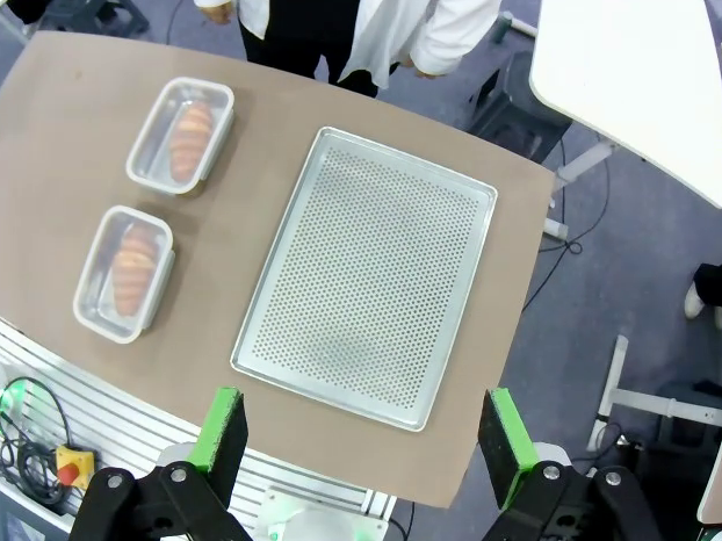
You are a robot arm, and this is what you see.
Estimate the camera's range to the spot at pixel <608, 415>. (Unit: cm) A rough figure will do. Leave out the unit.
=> 152
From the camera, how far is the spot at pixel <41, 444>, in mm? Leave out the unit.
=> 673
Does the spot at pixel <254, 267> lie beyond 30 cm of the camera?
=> yep
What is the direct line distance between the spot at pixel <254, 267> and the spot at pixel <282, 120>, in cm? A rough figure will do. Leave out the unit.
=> 25
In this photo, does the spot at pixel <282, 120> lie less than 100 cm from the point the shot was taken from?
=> yep
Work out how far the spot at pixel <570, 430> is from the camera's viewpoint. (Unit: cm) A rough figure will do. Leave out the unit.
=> 153
